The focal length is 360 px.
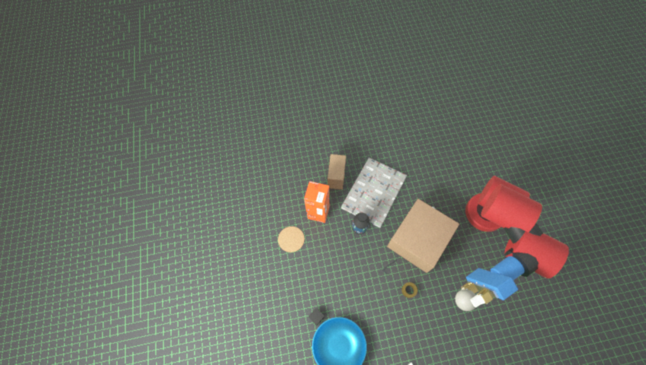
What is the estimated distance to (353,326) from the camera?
1178 millimetres

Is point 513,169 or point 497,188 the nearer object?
point 497,188

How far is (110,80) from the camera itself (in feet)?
5.400

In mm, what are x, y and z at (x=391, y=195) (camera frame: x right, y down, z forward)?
(263, 48, 1379)

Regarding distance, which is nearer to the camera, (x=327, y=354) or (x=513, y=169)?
(x=327, y=354)

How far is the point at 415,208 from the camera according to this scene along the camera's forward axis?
126.3cm

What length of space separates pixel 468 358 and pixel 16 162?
186.6 centimetres

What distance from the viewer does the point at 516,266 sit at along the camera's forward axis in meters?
0.989

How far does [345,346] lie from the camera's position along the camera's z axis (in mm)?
1176

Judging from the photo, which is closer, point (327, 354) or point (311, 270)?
point (327, 354)

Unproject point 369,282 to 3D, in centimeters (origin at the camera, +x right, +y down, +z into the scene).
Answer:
(16.1, 34.9, 126.1)

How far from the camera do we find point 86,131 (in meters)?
1.536

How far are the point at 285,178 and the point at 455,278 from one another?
0.726m

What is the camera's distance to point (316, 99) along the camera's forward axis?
158.3cm

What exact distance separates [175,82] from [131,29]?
42.9 centimetres

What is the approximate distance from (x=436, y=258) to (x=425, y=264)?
0.135 ft

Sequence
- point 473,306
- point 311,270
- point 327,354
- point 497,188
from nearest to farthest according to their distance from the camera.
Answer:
point 473,306 < point 497,188 < point 327,354 < point 311,270

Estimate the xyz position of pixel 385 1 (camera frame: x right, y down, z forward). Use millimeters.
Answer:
(316, -914, 1821)

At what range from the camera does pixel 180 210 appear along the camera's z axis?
4.539 feet

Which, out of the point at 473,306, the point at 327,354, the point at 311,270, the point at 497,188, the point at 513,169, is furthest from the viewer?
the point at 513,169

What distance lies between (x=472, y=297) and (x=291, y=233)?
644 mm

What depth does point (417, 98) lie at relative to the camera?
1575mm

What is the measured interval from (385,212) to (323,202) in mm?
302
